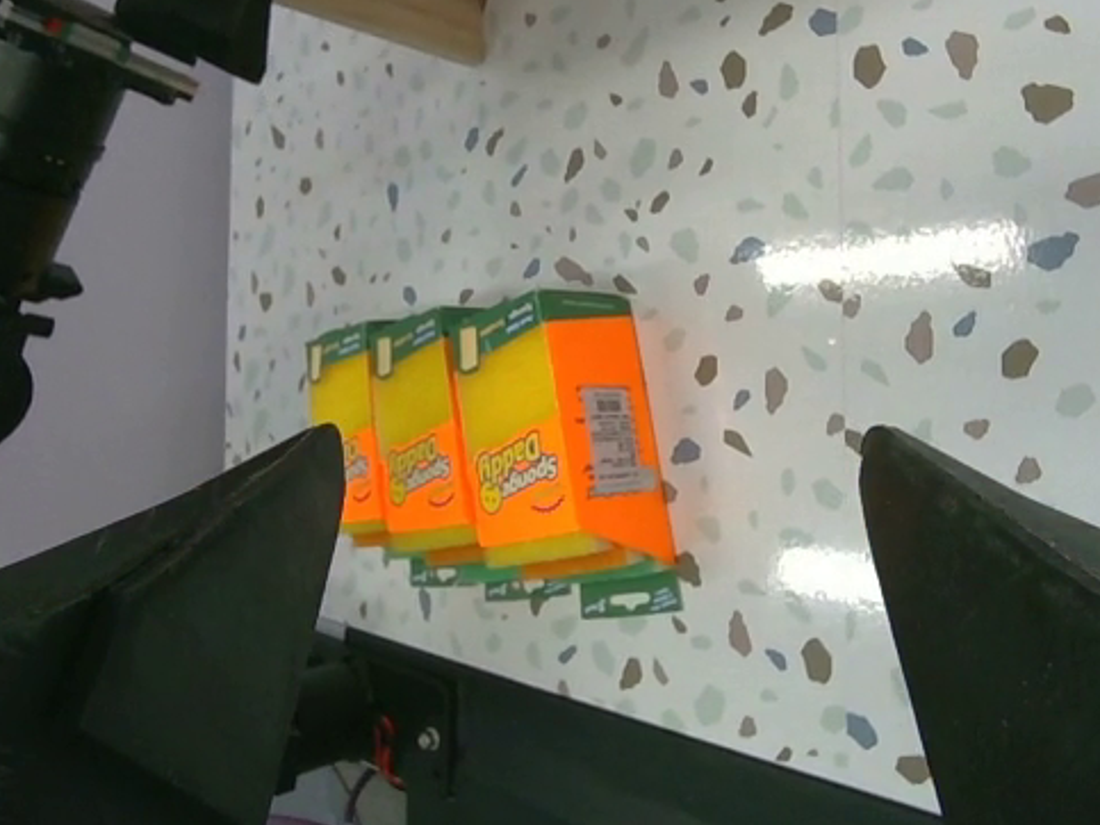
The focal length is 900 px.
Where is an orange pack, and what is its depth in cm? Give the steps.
Position in the image: (552, 384)
Edges: (534, 292), (581, 573)
Apparent size = sqrt((581 - 534)^2 + (573 - 292)^2) = 285 px
Actual size ≈ 13.7 cm
Distance = focal length * actual size / apparent size = 900 * 13.7 / 285 = 43.3 cm
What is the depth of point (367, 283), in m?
0.639
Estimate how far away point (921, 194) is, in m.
0.366
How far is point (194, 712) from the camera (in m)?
0.096
